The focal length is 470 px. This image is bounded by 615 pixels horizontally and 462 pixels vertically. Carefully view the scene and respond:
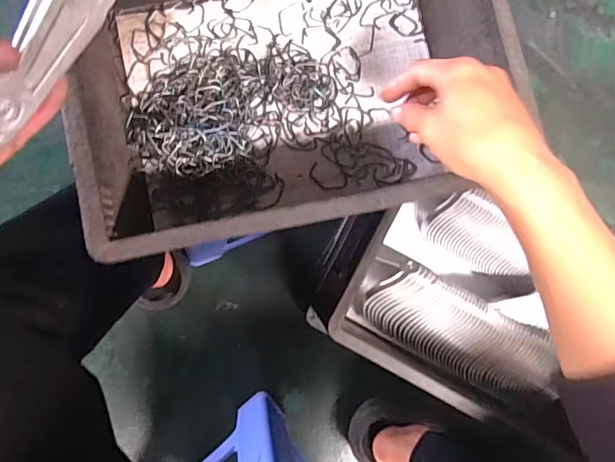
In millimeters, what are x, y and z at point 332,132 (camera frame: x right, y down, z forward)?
(23, -97, 446)

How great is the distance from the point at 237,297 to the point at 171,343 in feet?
0.365

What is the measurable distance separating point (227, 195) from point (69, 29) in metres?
0.259

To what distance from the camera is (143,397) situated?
658 mm

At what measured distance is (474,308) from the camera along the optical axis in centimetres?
57.4

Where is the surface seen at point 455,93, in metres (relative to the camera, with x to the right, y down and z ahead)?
(0.090, -0.084, 0.281)

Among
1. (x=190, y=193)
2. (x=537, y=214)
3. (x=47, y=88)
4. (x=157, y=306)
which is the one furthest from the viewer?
(x=157, y=306)

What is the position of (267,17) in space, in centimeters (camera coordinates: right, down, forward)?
(-4.0, -21.0, 43.3)

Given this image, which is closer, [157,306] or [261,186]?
[261,186]

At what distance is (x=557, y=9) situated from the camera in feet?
2.561

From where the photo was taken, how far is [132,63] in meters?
0.413

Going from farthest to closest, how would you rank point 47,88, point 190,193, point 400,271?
point 400,271
point 190,193
point 47,88

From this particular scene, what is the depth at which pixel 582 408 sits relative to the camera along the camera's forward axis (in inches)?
10.35

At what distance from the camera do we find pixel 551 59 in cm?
78.5

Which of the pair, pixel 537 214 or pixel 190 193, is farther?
pixel 190 193

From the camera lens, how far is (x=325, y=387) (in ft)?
2.328

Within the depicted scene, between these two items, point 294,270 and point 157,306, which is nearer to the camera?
point 157,306

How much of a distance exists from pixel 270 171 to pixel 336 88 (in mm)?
106

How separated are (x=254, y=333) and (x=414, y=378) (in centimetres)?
27.9

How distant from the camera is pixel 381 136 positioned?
45.1 centimetres

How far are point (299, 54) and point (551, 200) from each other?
27.9 cm

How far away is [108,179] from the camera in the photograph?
33.4cm

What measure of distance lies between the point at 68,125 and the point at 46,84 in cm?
14.6
